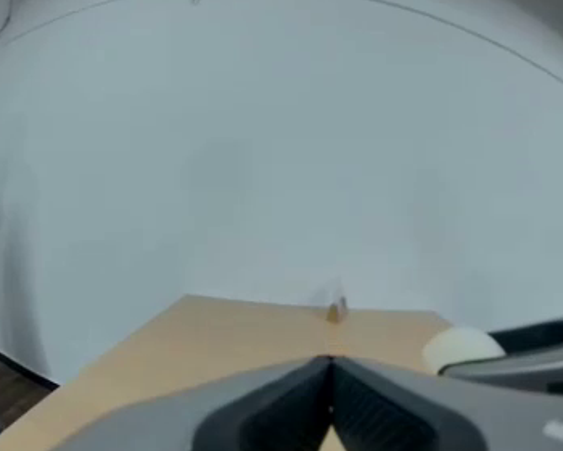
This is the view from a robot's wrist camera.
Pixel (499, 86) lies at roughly 77.9 centimeters from the camera.
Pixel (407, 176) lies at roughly 81.3 centimeters from the camera.
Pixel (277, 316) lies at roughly 74.4 centimeters from the camera.
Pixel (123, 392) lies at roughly 33.2 centimeters from the camera.
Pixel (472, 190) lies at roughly 80.0 centimeters from the camera.
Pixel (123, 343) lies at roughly 47.7 centimeters from the camera.
